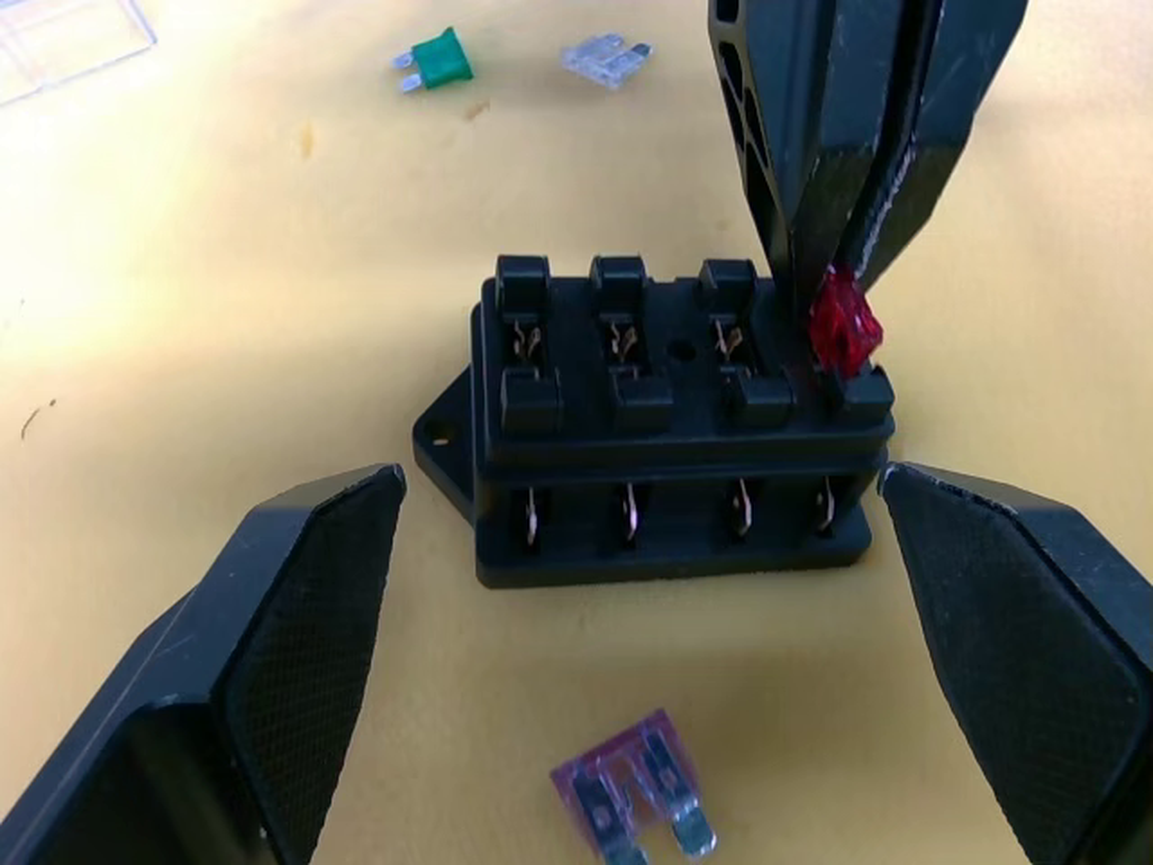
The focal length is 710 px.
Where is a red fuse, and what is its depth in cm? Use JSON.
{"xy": [847, 332], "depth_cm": 10.7}
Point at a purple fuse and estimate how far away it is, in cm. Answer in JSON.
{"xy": [635, 783], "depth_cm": 10.5}
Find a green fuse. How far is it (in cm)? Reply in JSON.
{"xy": [438, 58], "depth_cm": 20.1}
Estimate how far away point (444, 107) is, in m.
0.197
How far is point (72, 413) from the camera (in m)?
0.152
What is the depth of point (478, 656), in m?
0.119
